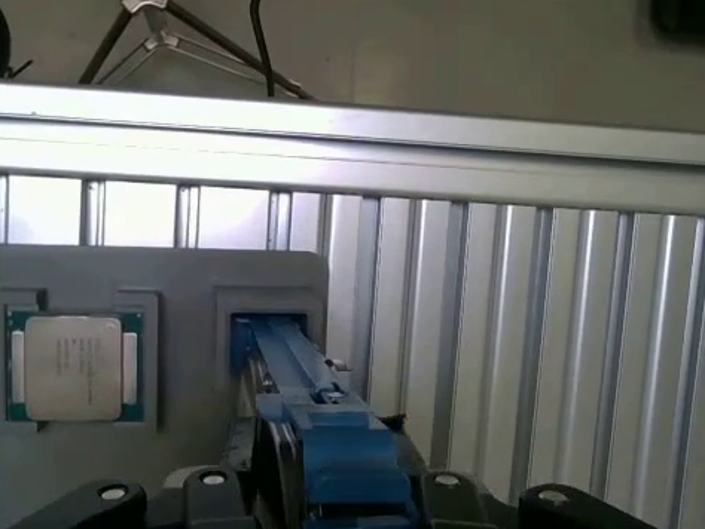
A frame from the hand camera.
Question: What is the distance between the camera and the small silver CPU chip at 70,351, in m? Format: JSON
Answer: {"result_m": 0.233}

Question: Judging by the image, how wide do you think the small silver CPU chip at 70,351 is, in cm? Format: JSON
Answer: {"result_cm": 3.7}

